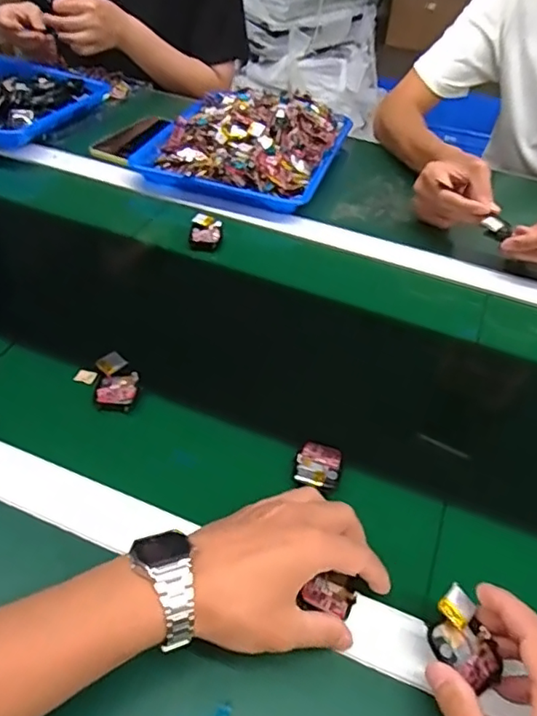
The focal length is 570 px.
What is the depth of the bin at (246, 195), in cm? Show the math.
Edges: (128, 164), (336, 156)
Real size ≈ 29.8 cm
Apparent size = √((336 − 128)² + (164 − 156)²) = 208 px
Distance = focal length × real size / apparent size = 570 × 29.8 / 208 = 81.7 cm
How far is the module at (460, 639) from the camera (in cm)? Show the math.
Edges: (441, 597), (490, 688)
Real size ≈ 6.1 cm
Apparent size = √((490 − 441)² + (688 − 597)²) = 103 px
Distance = focal length × real size / apparent size = 570 × 6.1 / 103 = 33.8 cm
